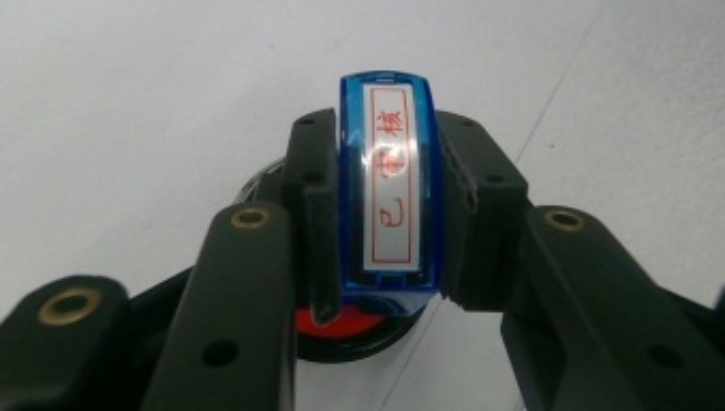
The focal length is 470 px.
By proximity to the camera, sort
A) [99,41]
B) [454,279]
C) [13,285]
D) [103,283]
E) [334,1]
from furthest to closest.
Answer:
1. [334,1]
2. [99,41]
3. [13,285]
4. [454,279]
5. [103,283]

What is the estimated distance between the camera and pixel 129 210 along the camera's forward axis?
151 millimetres

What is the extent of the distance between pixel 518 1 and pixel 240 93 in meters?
0.134

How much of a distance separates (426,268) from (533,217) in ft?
0.091

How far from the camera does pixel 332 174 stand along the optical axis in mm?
85

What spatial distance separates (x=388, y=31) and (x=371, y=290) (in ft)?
0.431

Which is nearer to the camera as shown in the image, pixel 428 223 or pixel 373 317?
pixel 428 223

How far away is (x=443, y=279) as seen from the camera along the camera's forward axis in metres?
0.097

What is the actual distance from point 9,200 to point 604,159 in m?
0.217

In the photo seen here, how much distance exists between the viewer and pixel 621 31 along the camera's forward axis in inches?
8.53

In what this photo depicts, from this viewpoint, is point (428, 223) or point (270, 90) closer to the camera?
point (428, 223)

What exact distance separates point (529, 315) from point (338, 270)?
0.035 m

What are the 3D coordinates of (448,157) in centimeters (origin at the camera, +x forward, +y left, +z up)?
(9.5, -1.7, 1.0)

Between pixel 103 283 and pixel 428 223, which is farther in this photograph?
pixel 428 223

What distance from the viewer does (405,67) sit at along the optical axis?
0.620ft

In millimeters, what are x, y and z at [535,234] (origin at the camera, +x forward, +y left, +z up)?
(74, -27, -5)

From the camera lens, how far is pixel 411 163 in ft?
0.315

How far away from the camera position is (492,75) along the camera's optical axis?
19.5 centimetres

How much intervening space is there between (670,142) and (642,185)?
1.09 inches

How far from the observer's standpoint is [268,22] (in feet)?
0.608

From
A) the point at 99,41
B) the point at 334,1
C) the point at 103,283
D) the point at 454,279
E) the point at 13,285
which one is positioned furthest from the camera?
the point at 334,1

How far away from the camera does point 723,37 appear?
22.7 centimetres

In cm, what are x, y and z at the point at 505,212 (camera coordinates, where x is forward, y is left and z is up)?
(8.2, -2.5, -0.1)
